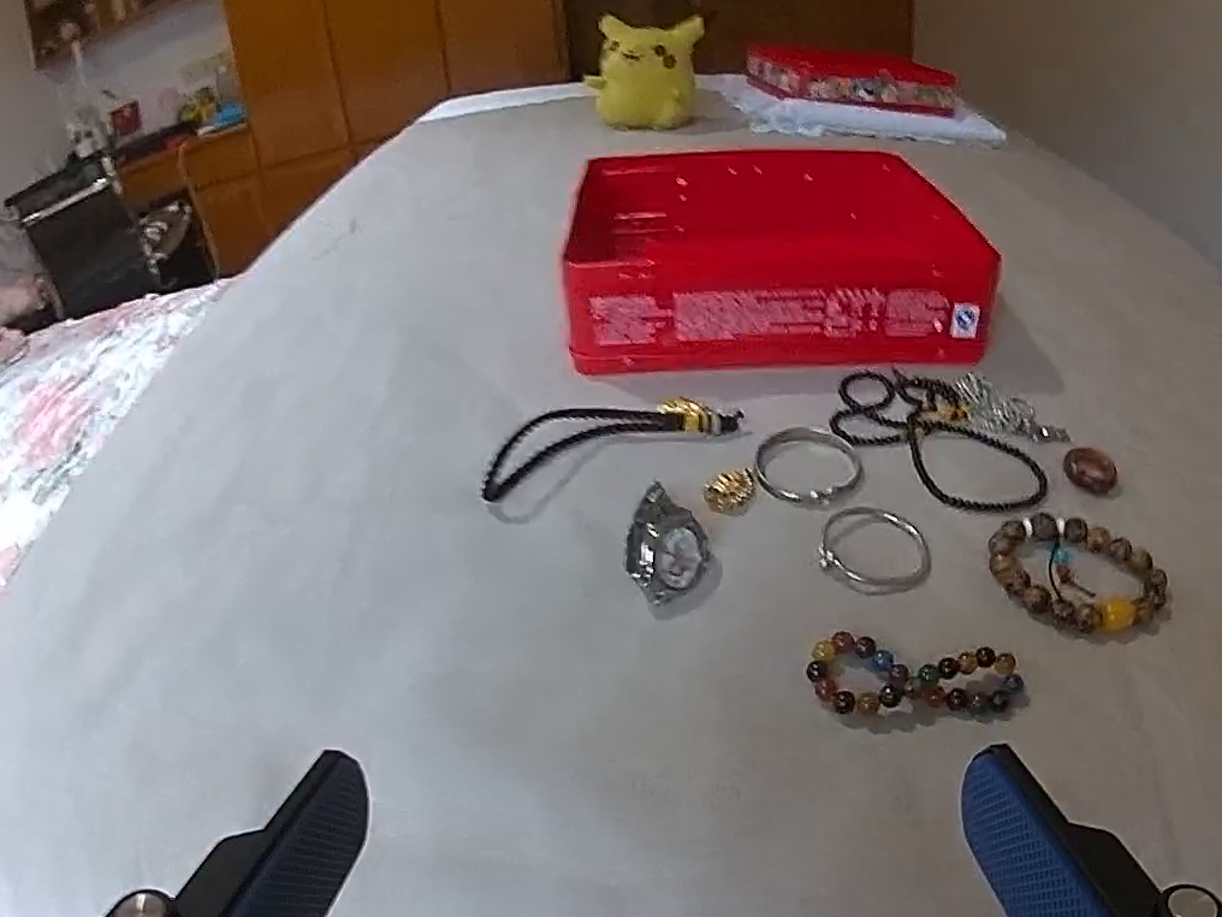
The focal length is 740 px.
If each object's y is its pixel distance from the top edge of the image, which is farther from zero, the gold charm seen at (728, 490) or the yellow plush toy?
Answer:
the gold charm
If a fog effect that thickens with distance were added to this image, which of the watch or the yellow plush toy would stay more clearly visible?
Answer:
the watch
